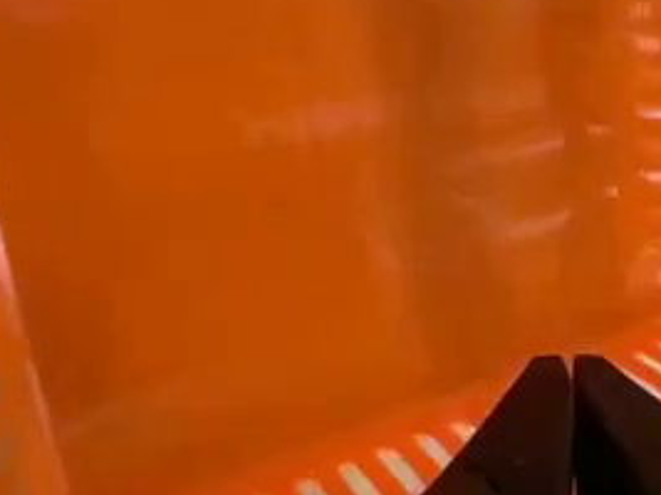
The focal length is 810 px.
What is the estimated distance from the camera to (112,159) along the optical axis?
178 mm

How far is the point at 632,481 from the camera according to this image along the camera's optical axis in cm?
6.9

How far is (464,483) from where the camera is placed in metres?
0.068

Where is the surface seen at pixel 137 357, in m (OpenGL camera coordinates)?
(-0.041, -0.024, -0.188)

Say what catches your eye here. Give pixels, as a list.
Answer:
- orange basket [434,176]

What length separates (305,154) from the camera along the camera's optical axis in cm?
19.2

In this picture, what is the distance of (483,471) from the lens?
70mm

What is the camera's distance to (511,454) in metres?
0.073

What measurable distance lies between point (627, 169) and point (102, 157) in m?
0.143

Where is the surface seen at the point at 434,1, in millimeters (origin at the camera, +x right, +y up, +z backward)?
(26, 61, -197)

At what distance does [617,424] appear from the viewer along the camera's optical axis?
7.8cm

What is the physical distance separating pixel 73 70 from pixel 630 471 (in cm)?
13.8

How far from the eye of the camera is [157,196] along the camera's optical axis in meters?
0.182

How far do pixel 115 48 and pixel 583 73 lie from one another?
0.396ft
